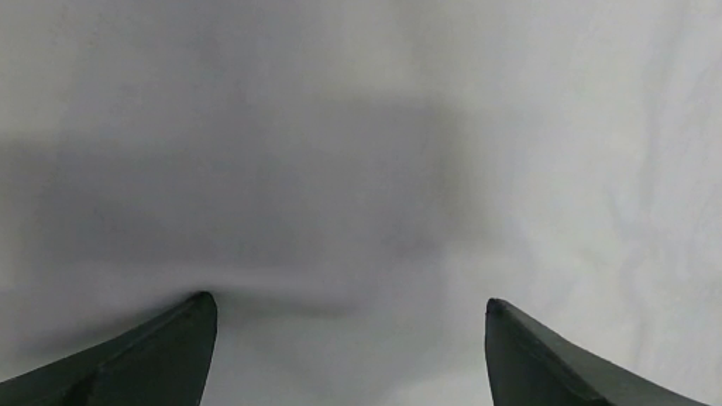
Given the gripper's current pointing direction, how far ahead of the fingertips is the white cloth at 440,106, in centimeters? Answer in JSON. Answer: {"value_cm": 5.1}
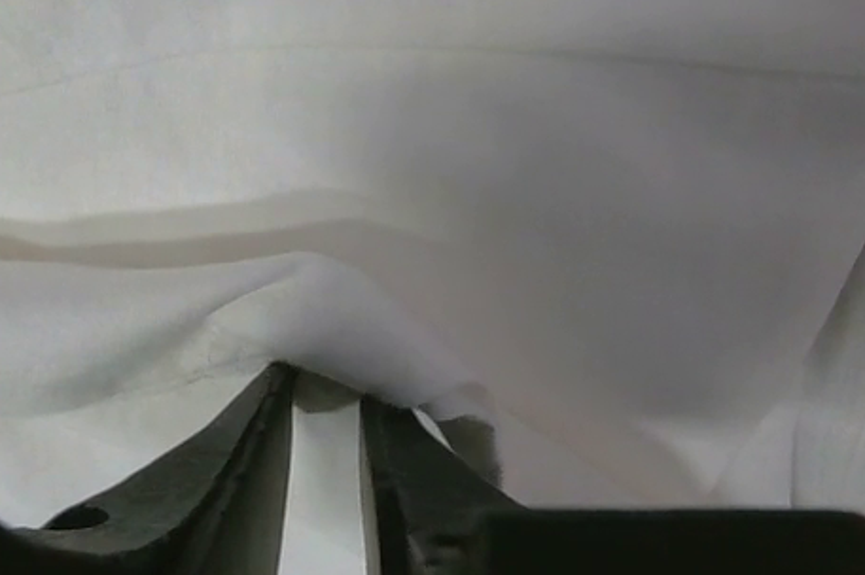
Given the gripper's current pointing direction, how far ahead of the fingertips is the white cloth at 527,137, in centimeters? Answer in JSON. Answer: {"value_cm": 1.3}
